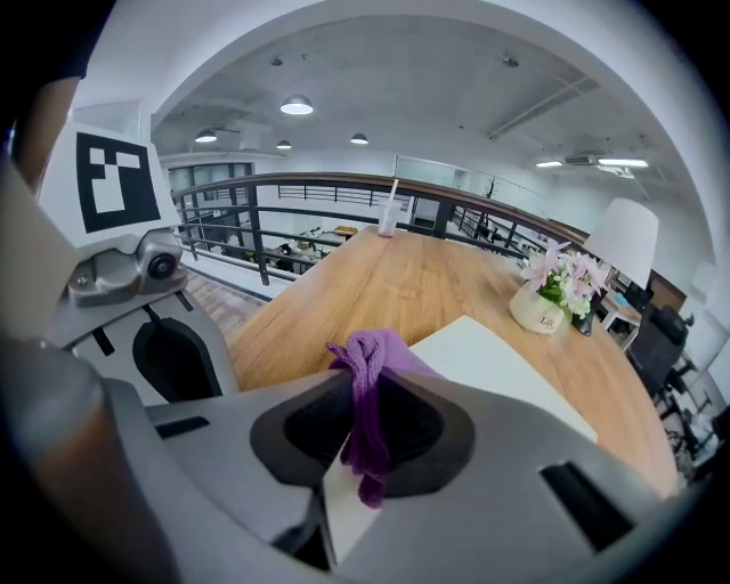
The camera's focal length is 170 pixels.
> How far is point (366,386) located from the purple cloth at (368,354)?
0.8 in.
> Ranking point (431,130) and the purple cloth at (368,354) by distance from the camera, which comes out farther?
Point (431,130).
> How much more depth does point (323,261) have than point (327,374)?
13.9 in.
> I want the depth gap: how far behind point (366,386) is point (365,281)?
11.5 in.
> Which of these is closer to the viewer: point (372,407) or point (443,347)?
Point (372,407).
